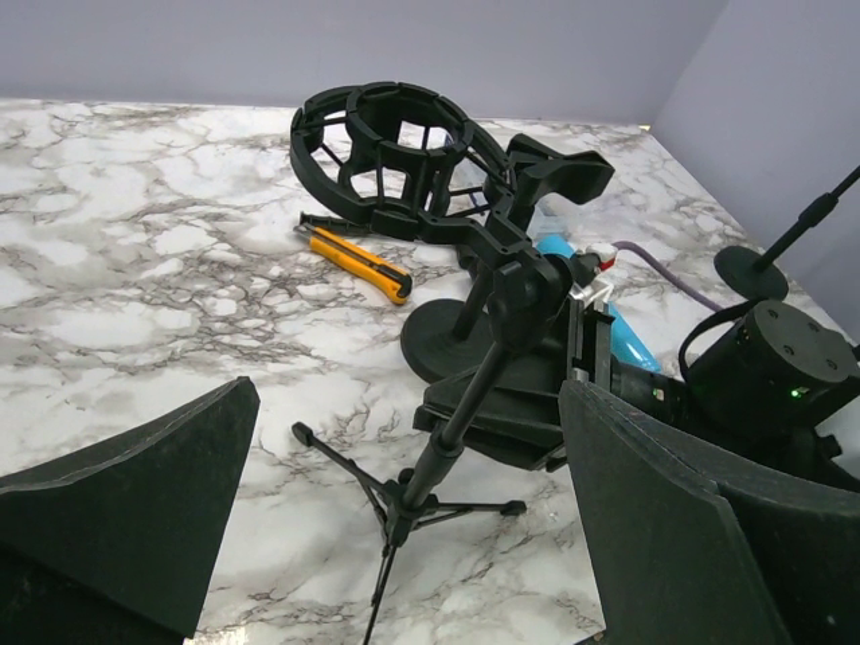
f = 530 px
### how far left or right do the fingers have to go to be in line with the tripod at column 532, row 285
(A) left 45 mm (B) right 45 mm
(B)

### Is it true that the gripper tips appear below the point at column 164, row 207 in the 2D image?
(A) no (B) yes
(B)

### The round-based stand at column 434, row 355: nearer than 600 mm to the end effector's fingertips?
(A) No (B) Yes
(B)

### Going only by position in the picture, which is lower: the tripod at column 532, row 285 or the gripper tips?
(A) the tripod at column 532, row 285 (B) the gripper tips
(B)

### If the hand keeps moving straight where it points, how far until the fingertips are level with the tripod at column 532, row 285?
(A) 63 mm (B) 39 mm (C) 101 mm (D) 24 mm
(A)

